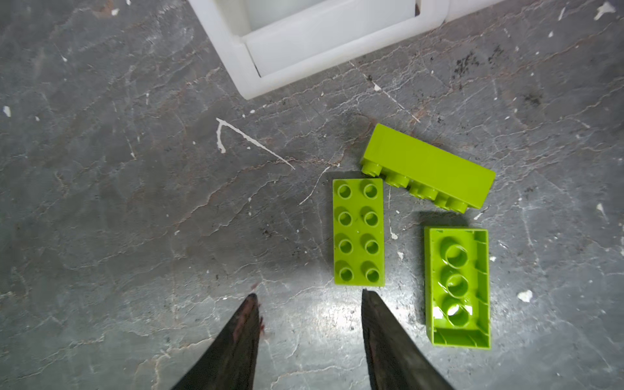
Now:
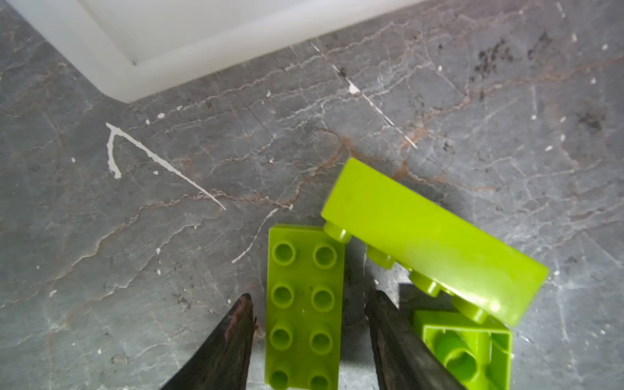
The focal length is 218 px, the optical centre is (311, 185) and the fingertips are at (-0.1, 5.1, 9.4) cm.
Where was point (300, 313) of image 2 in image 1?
[357, 230]
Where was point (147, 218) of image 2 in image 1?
[242, 178]
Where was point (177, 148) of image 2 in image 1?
[263, 131]
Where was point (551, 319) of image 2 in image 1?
[519, 231]
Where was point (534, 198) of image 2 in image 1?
[500, 150]
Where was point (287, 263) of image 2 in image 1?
[348, 198]
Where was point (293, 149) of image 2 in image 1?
[339, 127]
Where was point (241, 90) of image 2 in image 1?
[305, 93]
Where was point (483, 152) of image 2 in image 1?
[464, 123]
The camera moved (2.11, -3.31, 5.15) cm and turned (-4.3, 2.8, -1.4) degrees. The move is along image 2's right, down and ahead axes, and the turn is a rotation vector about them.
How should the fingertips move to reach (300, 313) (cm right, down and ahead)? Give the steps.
Match in image 1: (357, 230)
Lens distortion: small
With the camera's turn undone = (357, 230) rotated by (4.3, -2.8, 1.4) degrees = (345, 214)
Disparity in y = 214 - 313 = -99 px
Pixels from centre = 214 - 185 = 29 px
Depth = (focal length * move down - pixels from centre * move ahead) / disparity = (218 * (-3.31) - 29 * 5.15) / (-99) = (-721.58 - 149.35) / (-99) = -870.93 / (-99) = 8.8 cm
Right of the camera ≈ -0.5 cm
Down from the camera ≈ 4.8 cm
From the fingertips = (right, down, depth) - fingertips = (-0.5, 4.8, 8.8) - (-0.1, 5.1, 9.4) = (-0.4, -0.3, -0.6) cm
Between the fingers? yes
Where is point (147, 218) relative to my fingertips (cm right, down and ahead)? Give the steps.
Match in image 1: (242, 178)
Lens distortion: small
With the camera's turn undone = (242, 178) rotated by (4.3, -2.8, 1.4) degrees = (230, 159)
Disparity in x = 230 - 147 = 83 px
Pixels from centre = 230 - 311 = -81 px
Depth = (focal length * move right - pixels from centre * move ahead) / disparity = (218 * 2.11 - (-81) * 5.15) / 83 = (459.98 - (-417.15)) / 83 = 877.13 / 83 = 10.6 cm
Right of the camera = (x - centre x) * depth / focal length = (147 - 311) * 10.6 / 218 = -8.0 cm
Down from the camera = (y - centre y) * depth / focal length = (218 - 185) * 10.6 / 218 = 1.6 cm
From the fingertips = (right, down, depth) - fingertips = (-8.0, 1.6, 10.6) - (-0.1, 5.1, 9.4) = (-7.9, -3.5, 1.2) cm
Between the fingers? no
